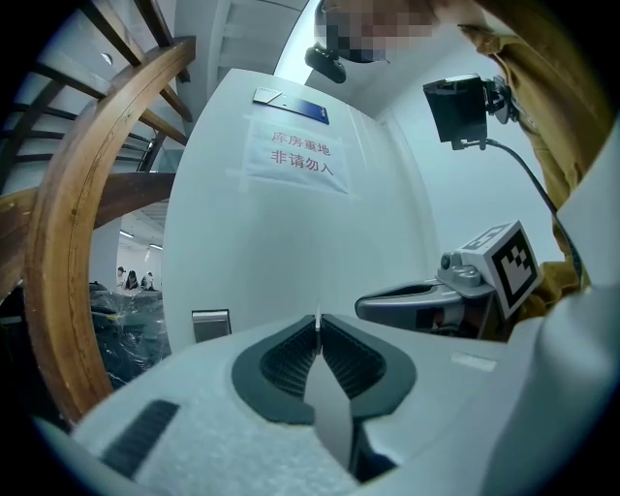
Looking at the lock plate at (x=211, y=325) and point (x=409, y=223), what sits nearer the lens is the lock plate at (x=211, y=325).
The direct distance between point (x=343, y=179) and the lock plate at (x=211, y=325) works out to 53 cm.
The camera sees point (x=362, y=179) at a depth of 52 cm.
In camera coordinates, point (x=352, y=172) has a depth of 50 cm.
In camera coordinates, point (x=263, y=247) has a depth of 30 cm.
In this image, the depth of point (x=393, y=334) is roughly 7 cm.
